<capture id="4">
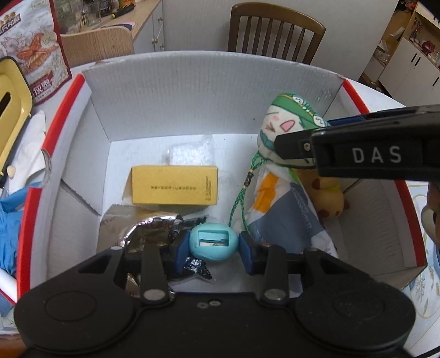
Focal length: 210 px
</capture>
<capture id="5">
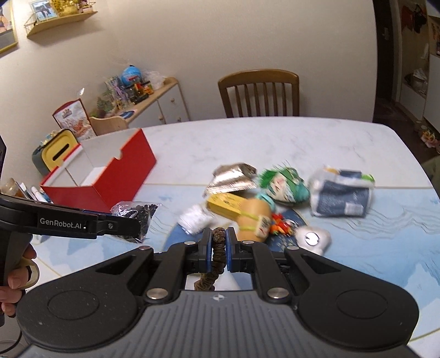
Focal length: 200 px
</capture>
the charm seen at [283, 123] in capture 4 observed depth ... 0.146 meters
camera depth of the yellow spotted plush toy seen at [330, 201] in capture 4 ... 0.180 meters
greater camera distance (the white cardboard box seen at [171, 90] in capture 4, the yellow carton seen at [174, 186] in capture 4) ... the white cardboard box
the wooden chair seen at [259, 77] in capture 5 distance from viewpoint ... 0.998 meters
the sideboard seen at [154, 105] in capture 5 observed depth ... 0.993 meters
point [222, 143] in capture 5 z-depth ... 0.538 meters
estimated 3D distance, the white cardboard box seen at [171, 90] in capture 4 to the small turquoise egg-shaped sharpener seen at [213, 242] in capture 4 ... 0.148 meters
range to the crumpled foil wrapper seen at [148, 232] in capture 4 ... 0.138 meters
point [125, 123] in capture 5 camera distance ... 0.792 meters
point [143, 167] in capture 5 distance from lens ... 0.483 meters
